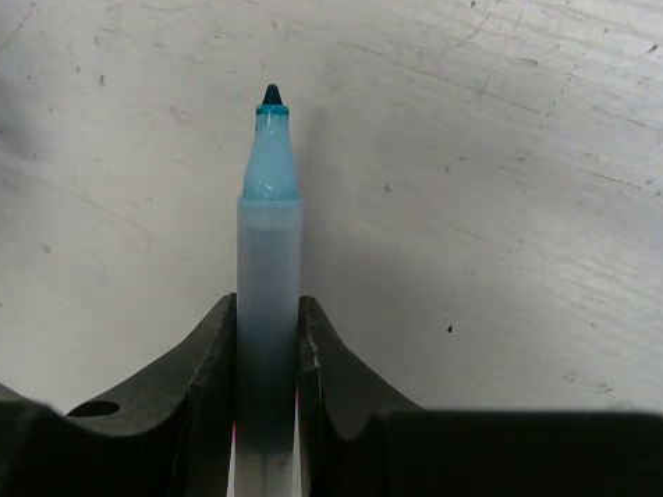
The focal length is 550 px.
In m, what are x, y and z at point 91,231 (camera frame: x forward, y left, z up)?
(0.183, 0.083, 0.006)

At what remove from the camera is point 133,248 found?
17.9cm

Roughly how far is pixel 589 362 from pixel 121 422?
0.12 m

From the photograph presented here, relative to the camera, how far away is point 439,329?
0.16 m

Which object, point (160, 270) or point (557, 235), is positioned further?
point (160, 270)

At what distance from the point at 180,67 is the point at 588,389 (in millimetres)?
146

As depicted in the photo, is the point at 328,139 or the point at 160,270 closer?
the point at 328,139

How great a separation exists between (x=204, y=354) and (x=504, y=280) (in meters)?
0.09

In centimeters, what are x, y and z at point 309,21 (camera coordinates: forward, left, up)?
(14.5, 0.6, 6.0)

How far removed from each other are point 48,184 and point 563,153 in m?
0.16

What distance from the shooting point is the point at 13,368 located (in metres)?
0.21

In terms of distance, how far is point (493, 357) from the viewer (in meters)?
0.15

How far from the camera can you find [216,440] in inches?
3.61

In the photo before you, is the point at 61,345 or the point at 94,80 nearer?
the point at 94,80

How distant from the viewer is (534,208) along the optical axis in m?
0.14

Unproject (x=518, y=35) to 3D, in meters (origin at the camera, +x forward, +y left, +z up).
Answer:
(0.133, -0.044, 0.051)

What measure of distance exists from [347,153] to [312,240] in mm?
27

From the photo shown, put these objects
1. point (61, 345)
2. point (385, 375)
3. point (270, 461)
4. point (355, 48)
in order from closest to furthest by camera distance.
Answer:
point (270, 461), point (355, 48), point (385, 375), point (61, 345)

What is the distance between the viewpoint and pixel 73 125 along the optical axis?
17.4 centimetres

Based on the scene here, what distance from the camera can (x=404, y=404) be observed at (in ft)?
0.27

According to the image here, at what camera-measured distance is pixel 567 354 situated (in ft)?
0.49

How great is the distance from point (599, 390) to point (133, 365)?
0.490ft

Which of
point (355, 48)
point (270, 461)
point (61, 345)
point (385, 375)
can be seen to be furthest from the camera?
point (61, 345)
